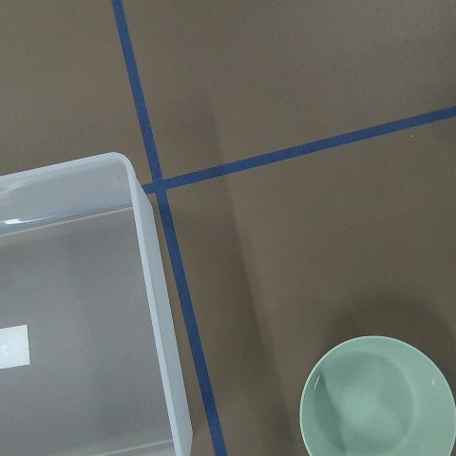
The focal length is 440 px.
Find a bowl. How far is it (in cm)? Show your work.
Position in the image: (375, 398)
Opposite edges: (302, 396), (452, 396)
Span in the image = 452 - 302 = 150 px
Real span: about 11.4 cm
Distance = focal length * real span / span in the image = 440 * 11.4 / 150 = 33.4 cm
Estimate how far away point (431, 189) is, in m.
0.405
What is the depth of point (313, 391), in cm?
37.0
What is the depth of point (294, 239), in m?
0.399
